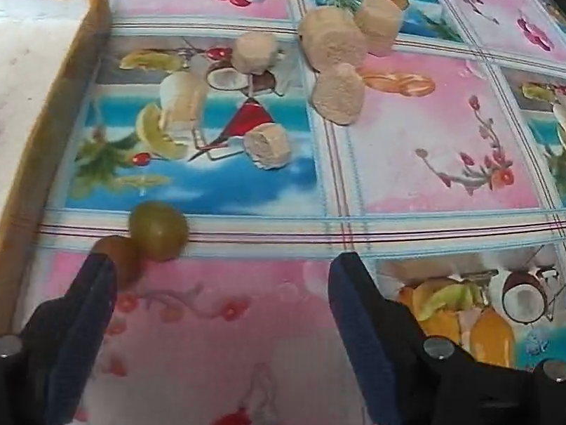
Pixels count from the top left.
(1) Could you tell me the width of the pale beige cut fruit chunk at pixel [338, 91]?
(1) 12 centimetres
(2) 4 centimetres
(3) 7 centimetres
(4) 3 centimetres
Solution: (4) 3 centimetres
